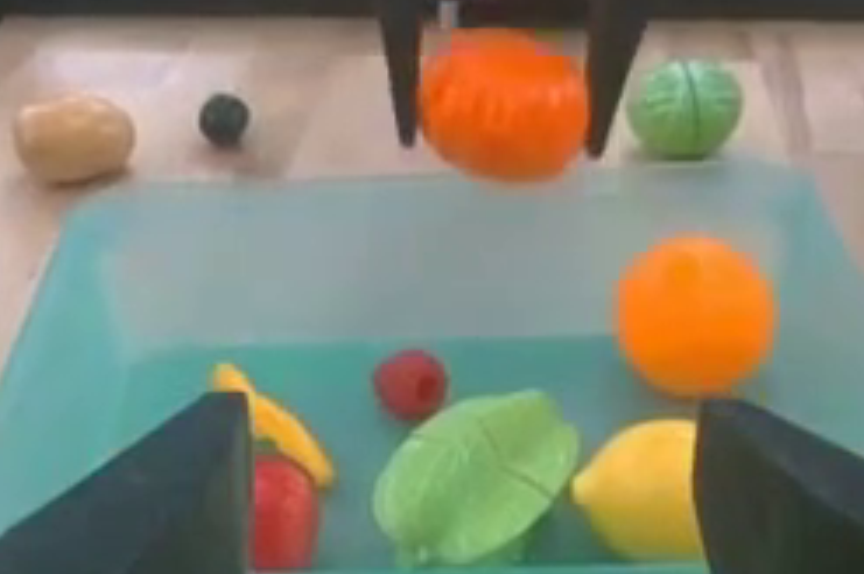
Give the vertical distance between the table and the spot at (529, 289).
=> Around 0.7 in.
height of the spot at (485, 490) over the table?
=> Around 1.4 in.
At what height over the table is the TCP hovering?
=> Around 7.2 in.
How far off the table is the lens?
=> Around 10.2 in.
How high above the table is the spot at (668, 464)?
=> Around 1.4 in.
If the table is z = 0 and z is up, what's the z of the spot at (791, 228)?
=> Around 2.0 in.
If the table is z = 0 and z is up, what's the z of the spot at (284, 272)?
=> Around 1.1 in.
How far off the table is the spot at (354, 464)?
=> Around 0.0 in.
